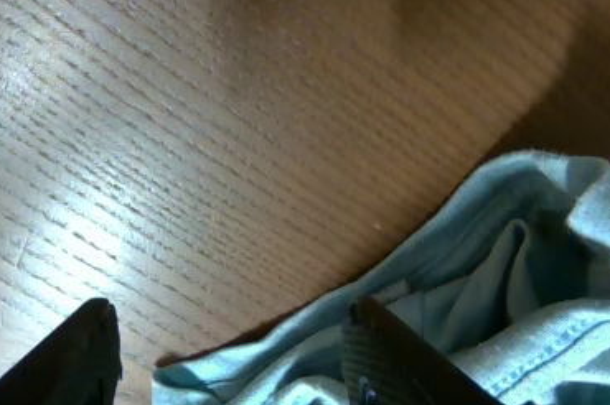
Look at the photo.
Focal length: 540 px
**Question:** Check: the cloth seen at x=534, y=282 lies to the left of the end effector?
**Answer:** no

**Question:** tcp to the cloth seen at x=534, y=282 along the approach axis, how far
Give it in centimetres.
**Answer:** Still 4.8 cm.

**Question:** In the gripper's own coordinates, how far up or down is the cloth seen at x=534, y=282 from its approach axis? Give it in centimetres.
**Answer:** You'd move 3.2 cm down.

